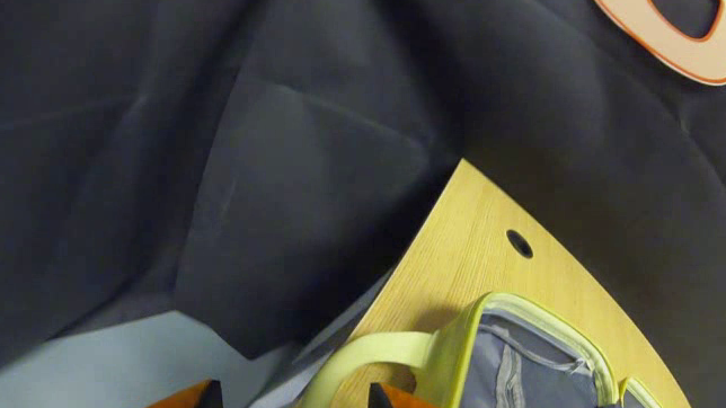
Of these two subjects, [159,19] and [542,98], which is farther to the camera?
[542,98]

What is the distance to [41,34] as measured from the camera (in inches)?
9.21

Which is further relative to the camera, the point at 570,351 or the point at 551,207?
the point at 551,207

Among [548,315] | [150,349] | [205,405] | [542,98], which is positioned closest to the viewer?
[205,405]

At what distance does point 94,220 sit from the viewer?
1.616 feet

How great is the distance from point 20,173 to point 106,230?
24.5cm

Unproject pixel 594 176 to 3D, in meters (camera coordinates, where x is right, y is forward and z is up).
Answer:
(0.397, 0.522, 0.062)

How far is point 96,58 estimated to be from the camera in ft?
1.072

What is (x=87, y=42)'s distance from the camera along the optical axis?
0.978 ft

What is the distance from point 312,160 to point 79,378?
789 mm

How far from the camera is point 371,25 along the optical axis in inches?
21.13

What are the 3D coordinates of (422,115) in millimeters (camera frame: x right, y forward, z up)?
(107, 611, 176)

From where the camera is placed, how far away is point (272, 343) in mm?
916

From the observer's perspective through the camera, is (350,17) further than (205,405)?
Yes

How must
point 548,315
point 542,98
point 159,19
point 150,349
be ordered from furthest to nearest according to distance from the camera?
1. point 150,349
2. point 542,98
3. point 159,19
4. point 548,315

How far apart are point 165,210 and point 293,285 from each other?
1.151 ft

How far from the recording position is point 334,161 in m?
0.658

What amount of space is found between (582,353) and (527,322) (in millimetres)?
99

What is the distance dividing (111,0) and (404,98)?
18.89 inches

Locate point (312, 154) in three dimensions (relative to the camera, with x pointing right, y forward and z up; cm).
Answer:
(-9.0, 65.2, 10.3)

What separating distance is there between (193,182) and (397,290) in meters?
0.545

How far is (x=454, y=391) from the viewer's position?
0.517 feet

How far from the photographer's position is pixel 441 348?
8.08 inches
